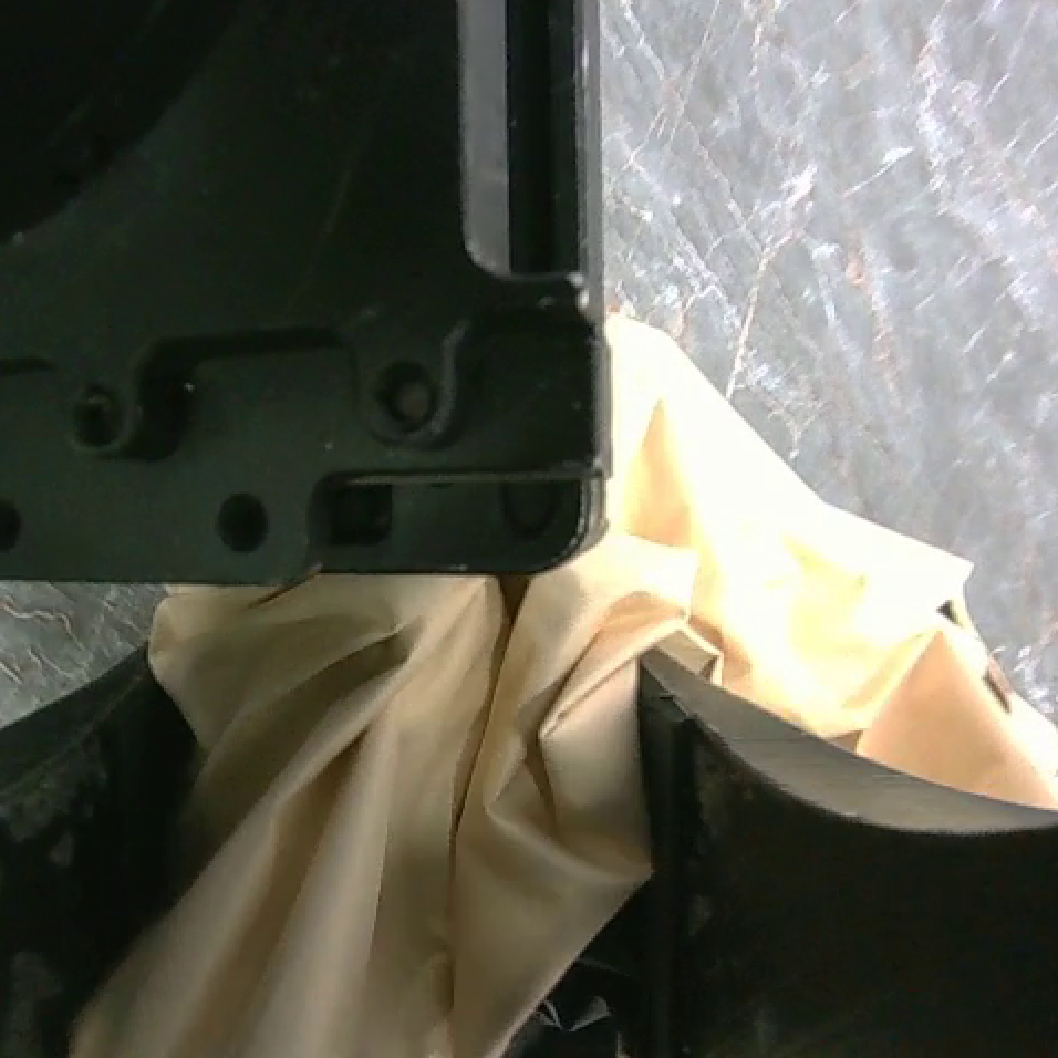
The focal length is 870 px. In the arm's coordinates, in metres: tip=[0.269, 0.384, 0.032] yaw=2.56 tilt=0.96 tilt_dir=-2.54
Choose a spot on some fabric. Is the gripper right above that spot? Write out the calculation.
Fabric: pixel (415, 831)
Where the gripper would land: (395, 632)
Gap right in the image ≈ -0.018 m (as if seen from straight overhead; perspective puts the point's pixel right of the landing spot)
Gap up in the image ≈ -0.019 m
Image right, in the arm's axes = (cos(yaw), sin(yaw)) = (cos(2.56), sin(2.56)) = (-0.836, 0.549)
Image up, in the arm's axes = (-sin(yaw), cos(yaw)) = (-0.549, -0.836)
Move = gap right × image right + gap up × image up = -0.018 × (-0.836, 0.549) + (-0.019) × (-0.549, -0.836) = (0.025, 0.006) m
New position = tip + move = (0.269, 0.384) + (0.025, 0.006) = (0.294, 0.390) m
Length of the move = √(0.025² + 0.006²) = 0.026 m
Lined up (within 0.02 m)? 0.026 ≥ 0.02, so no
